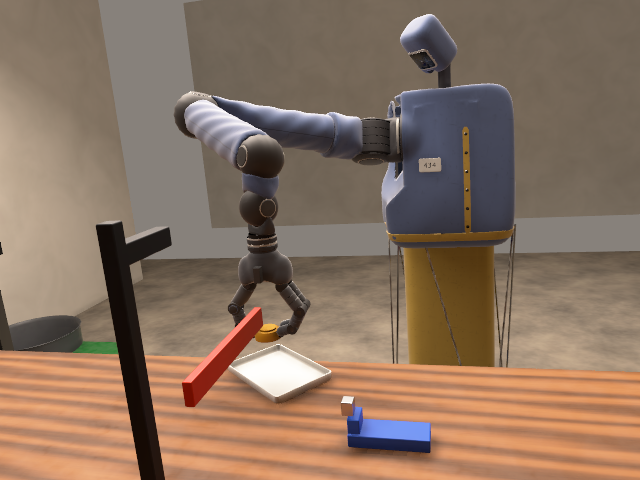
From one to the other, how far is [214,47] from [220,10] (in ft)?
1.52

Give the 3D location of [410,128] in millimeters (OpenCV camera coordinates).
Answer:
(271, -334, 1486)

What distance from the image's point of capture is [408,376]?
3.296ft

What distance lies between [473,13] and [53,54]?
14.865 ft

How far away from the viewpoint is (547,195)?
6.10 metres

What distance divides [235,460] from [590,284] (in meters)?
3.62

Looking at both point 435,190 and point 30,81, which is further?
point 30,81

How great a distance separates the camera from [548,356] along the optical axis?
2.66 metres

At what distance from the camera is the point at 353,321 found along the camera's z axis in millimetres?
3351

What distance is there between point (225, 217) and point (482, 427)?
6.55 metres

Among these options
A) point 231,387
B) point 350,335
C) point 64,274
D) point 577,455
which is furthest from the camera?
point 64,274

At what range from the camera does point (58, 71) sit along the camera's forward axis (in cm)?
378.6

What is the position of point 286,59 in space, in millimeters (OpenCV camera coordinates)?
(-435, -2343, 6429)

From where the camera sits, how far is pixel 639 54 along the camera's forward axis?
555.2cm

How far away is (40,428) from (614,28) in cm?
658.7

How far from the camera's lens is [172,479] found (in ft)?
2.47

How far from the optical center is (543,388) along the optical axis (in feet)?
3.03

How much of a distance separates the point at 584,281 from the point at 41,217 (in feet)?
13.34

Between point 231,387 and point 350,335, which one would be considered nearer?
point 231,387

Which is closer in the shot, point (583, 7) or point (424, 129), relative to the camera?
point (424, 129)

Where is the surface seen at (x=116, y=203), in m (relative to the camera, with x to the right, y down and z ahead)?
(-1.820, -0.326, 4.430)

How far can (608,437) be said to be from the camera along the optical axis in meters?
0.77

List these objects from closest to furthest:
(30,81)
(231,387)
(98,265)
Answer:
(231,387) → (30,81) → (98,265)
